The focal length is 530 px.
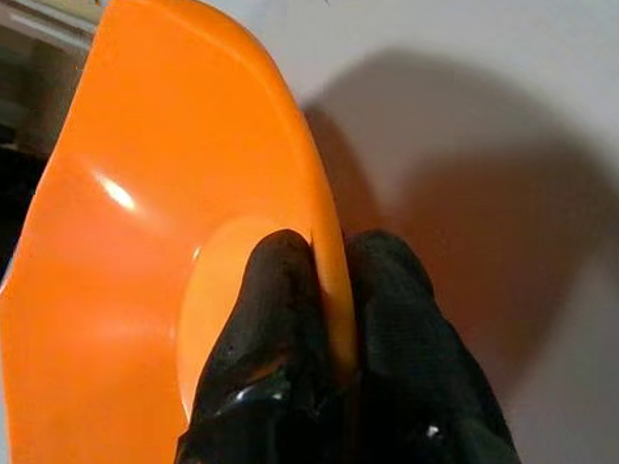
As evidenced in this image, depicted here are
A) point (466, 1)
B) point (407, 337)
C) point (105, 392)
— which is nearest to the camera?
point (407, 337)

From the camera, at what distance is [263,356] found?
0.065m

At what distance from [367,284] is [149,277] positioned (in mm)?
155

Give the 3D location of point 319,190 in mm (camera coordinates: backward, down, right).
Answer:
(-81, -6, 2)

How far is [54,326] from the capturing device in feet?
0.706

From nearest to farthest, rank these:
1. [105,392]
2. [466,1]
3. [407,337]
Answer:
[407,337], [466,1], [105,392]

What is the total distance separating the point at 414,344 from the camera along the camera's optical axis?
6.6 cm

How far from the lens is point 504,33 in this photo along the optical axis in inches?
5.53

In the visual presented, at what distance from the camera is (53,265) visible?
216 mm

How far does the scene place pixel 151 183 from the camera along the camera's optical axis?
200 millimetres

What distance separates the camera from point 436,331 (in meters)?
0.068

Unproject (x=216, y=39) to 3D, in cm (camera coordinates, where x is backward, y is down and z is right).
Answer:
(-11.3, -4.2, -2.0)

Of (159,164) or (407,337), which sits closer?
(407,337)

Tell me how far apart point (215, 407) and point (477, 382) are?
0.032 metres

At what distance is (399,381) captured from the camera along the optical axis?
0.207 ft

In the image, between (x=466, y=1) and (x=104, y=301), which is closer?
(x=466, y=1)

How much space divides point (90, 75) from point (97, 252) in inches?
2.88

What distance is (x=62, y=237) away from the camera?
0.215m

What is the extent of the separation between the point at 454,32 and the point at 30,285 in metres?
0.187

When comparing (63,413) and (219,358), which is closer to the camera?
(219,358)

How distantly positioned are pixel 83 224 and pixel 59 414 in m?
0.076

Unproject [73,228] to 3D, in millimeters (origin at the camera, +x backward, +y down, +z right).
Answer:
(-214, -2, -97)
